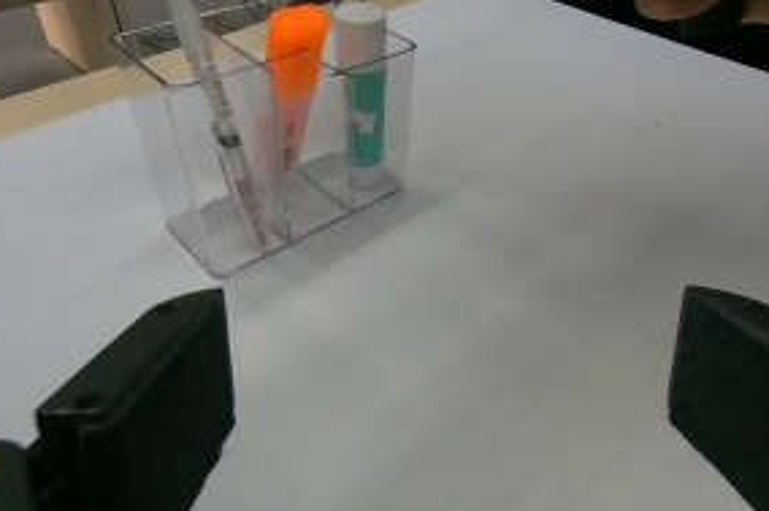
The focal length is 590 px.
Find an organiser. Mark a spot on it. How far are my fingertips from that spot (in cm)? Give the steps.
Where the fingertips would meet: pixel (456, 318), depth ≈ 11.4 cm
Organiser: pixel (312, 187), depth ≈ 29.5 cm
Forward = object depth - fingertip depth = 29.5 - 11.4 = 18.1 cm
Right of the fingertips ≈ -5.6 cm
Down from the fingertips ≈ -5.3 cm
Total distance = √(forward² + right² + down²) = √(18.1² + (-5.6)² + (-5.3)²) = 19.7 cm
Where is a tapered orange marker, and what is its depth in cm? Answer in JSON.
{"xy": [299, 22], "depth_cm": 25.1}
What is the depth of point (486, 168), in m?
0.369
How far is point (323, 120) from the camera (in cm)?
27.4
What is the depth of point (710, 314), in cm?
8.7
